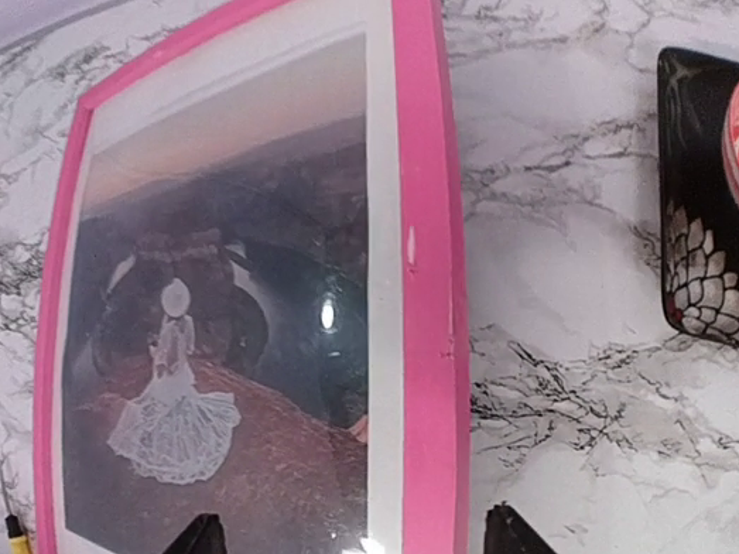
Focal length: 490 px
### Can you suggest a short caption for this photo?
Pink picture frame on a marbled surface

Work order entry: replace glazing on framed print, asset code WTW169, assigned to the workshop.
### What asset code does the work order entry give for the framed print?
The asset code given is WTW169.

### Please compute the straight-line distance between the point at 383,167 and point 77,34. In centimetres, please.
46.0cm.

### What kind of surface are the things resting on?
A white and grey marble-patterned surface

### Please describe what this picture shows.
A pink-framed picture of a person in a white lacy dress and a pale hat, set in a rocky landscape, lies on a marbled surface beside a black item with a petal-like pattern, with dark gripper tips at the bottom edge.

